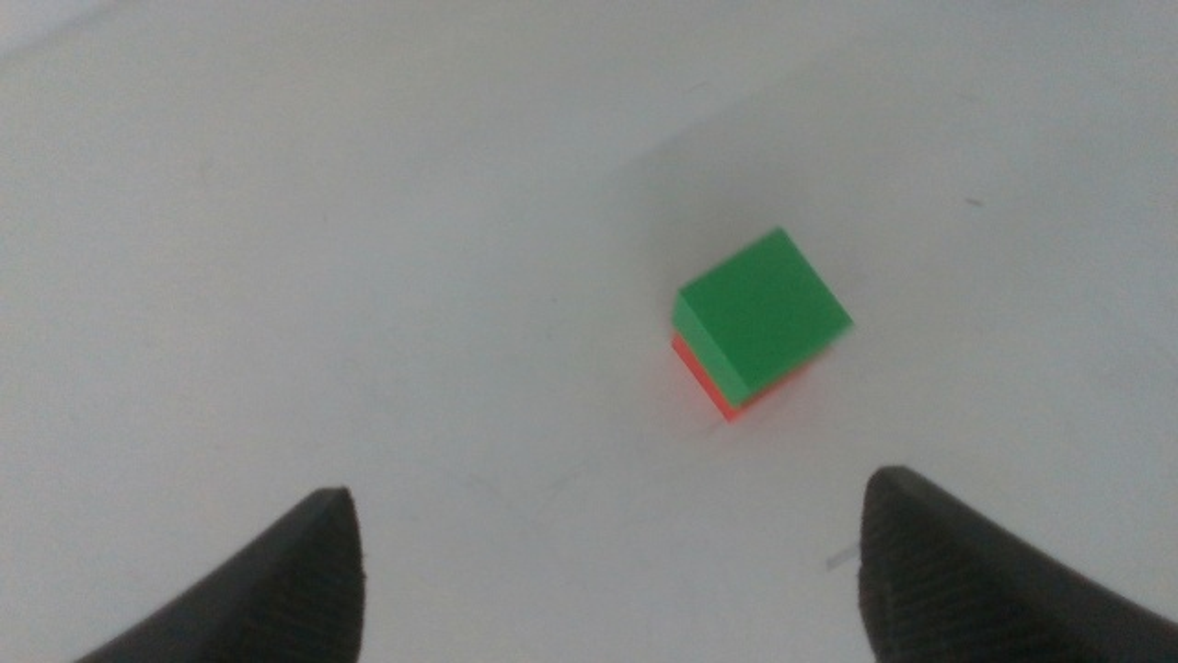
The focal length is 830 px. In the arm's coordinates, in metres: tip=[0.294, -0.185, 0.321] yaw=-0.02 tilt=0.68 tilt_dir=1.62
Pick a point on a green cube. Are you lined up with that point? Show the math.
Green cube: pixel (762, 315)
Spot straight below the gripper: (651, 571)
Error right in the image: about 0.048 m
Error up in the image: about 0.085 m
Image right, in the arm's axes = (cos(yaw), sin(yaw)) = (cos(-0.02), sin(-0.02)) = (1.000, -0.020)
Image up, in the arm's axes = (-sin(yaw), cos(yaw)) = (0.020, 1.000)
Move = error right * image right + error up * image up = 0.048 * (1.000, -0.020) + 0.085 * (0.020, 1.000) = (0.050, 0.084) m
New position = tip + move = (0.294, -0.185) + (0.050, 0.084) = (0.344, -0.101) m
Distance to move = sqrt(0.050^2 + 0.084^2) = 0.098 m
Lined up (within 0.02 m)? 0.098 >= 0.02, so no
